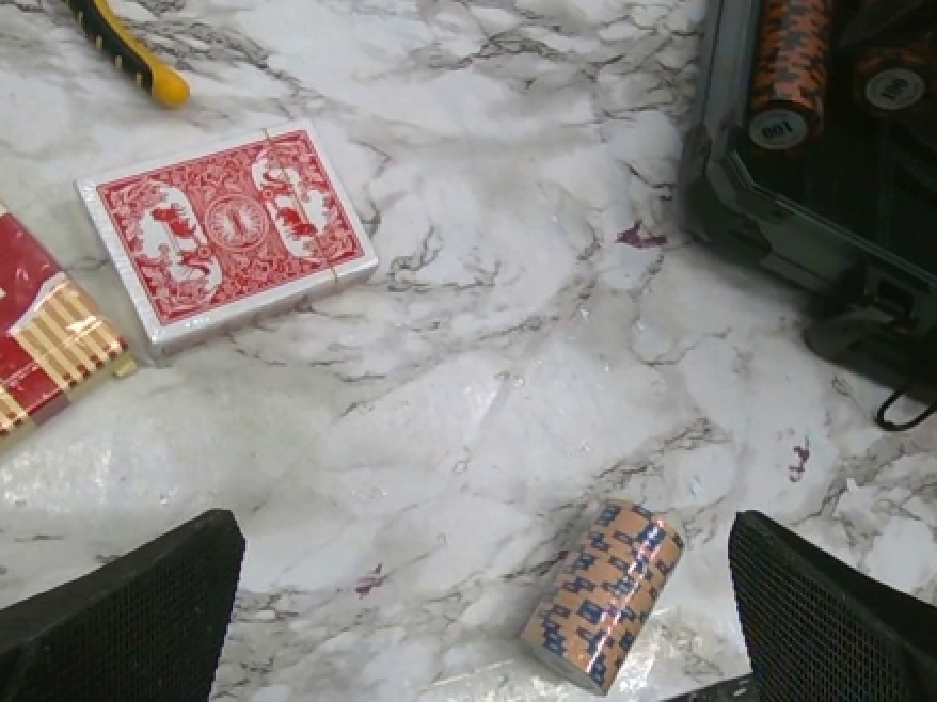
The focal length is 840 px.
- Judging by the image, how wide do you think the red-backed card deck at (237, 231) is in mm? Digits only.
= 88
